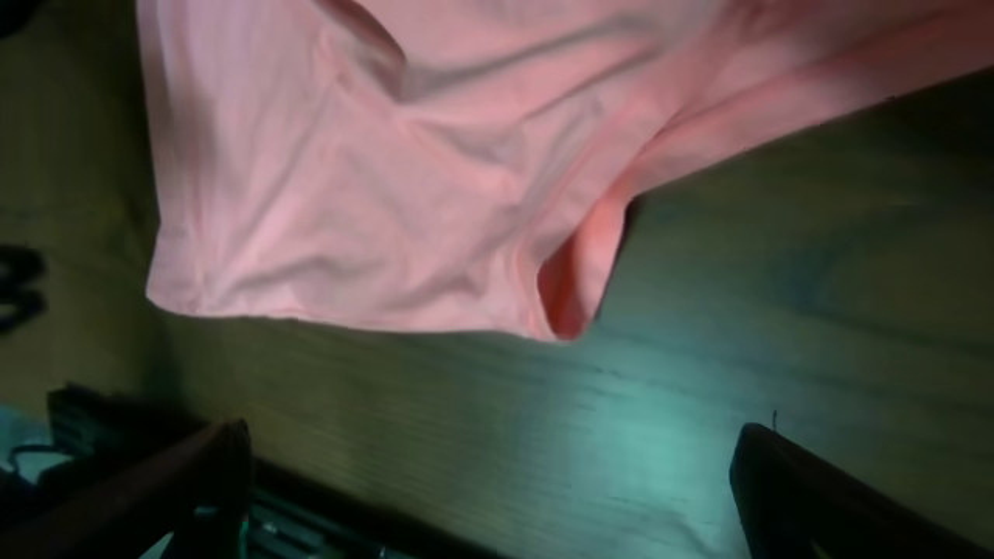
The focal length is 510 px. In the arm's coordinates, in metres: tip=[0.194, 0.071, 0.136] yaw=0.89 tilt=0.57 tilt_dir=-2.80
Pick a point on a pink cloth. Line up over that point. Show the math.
Pink cloth: at (412, 146)
Spot straight below the gripper: (656, 313)
Error right in the image ~ -0.133 m
Error up in the image ~ 0.079 m
Image right, in the arm's axes = (cos(yaw), sin(yaw)) = (cos(0.89), sin(0.89)) = (0.629, 0.777)
Image up, in the arm's axes = (-sin(yaw), cos(yaw)) = (-0.777, 0.629)
Move = error right * image right + error up * image up = -0.133 * (0.629, 0.777) + 0.079 * (-0.777, 0.629) = (-0.145, -0.054) m
Goal = tip + move = (0.194, 0.071) + (-0.145, -0.054) = (0.049, 0.017) m
Distance to move = sqrt((-0.145)**2 + (-0.054)**2) = 0.155 m
Already lined up (within 0.02 m)? 0.155 >= 0.02, so no
